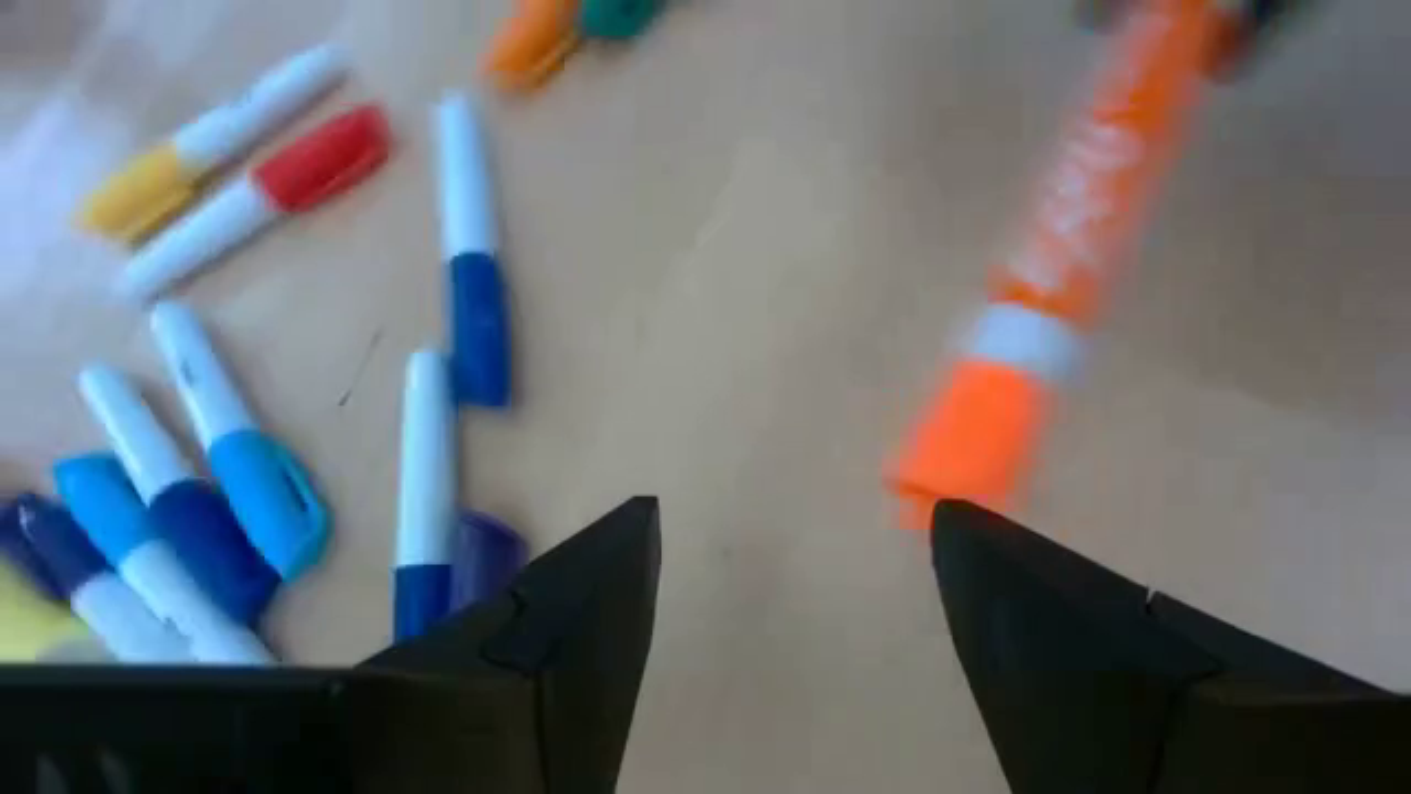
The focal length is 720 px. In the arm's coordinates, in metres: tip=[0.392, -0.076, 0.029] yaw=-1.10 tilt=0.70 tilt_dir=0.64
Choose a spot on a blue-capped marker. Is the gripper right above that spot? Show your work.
Blue-capped marker: pixel (261, 477)
Where the gripper would land: (788, 555)
Offset right in the image ≈ -0.116 m
Offset up in the image ≈ 0.019 m
Image right, in the arm's axes = (cos(yaw), sin(yaw)) = (cos(-1.10), sin(-1.10)) = (0.454, -0.891)
Image up, in the arm's axes = (-sin(yaw), cos(yaw)) = (0.891, 0.454)
Move = offset right * image right + offset up * image up = -0.116 * (0.454, -0.891) + 0.019 * (0.891, 0.454) = (-0.036, 0.112) m
Goal = tip + move = (0.392, -0.076) + (-0.036, 0.112) = (0.356, 0.036) m
Length of the move = sqrt((-0.036)^2 + 0.112^2) = 0.118 m
Lined up (within 0.02 m)? 0.118 >= 0.02, so no
